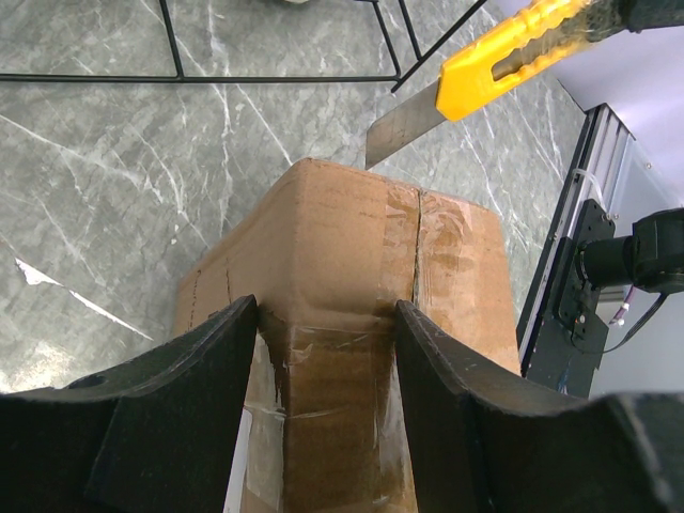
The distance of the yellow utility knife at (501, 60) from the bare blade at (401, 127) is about 0.035 m.
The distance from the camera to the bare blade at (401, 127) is 0.136 m.
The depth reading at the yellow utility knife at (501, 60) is 0.119 m.
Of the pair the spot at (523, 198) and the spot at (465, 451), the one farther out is the spot at (523, 198).
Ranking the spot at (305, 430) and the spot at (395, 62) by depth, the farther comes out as the spot at (395, 62).
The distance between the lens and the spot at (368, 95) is 0.435 m.
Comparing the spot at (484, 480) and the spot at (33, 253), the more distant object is the spot at (33, 253).
